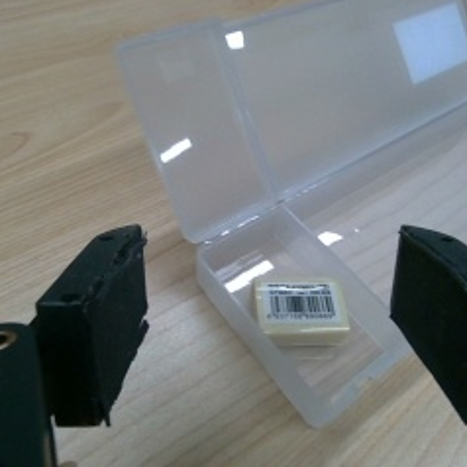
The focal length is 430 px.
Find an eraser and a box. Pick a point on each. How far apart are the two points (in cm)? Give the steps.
Eraser: at (301, 307), depth ≈ 15.1 cm
Box: at (336, 128), depth ≈ 18.7 cm
Offset across the image ≈ 7.5 cm
Depth offset = 18.7 - 15.1 = 3.6 cm
Total distance = sqrt(offset across the image^2 + depth offset^2) = sqrt(7.5^2 + 3.6^2) = 8.3 cm
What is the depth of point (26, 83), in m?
0.232
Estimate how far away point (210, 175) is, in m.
0.155
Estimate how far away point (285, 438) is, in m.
0.136
